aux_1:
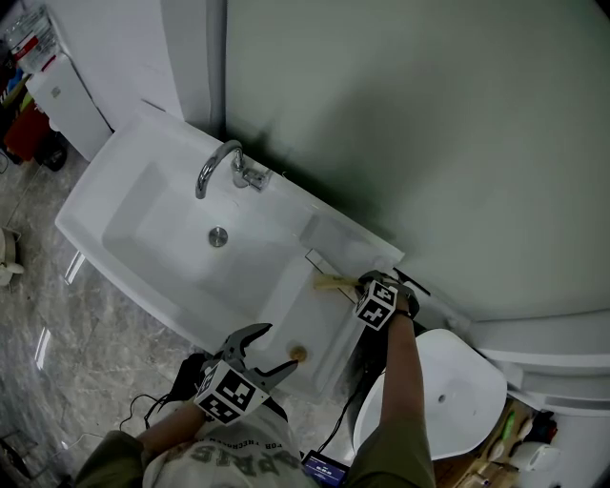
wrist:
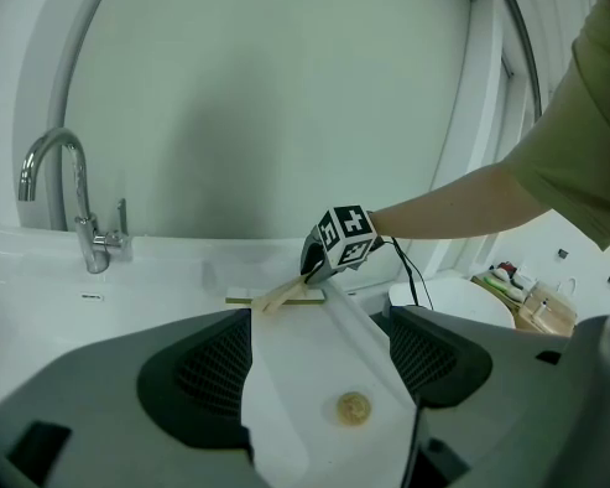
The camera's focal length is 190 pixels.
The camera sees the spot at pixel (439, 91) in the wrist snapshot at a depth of 566mm.
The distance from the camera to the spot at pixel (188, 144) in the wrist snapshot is 390mm.
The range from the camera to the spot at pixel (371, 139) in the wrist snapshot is 575mm.
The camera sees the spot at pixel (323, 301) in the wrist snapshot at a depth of 387mm.
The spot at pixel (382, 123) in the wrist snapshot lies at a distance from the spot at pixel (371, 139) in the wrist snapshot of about 81mm.
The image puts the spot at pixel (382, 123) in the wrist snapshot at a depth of 557mm.
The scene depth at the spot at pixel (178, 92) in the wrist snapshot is 316mm.
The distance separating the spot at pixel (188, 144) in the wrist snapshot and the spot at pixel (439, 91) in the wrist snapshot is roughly 1054mm.
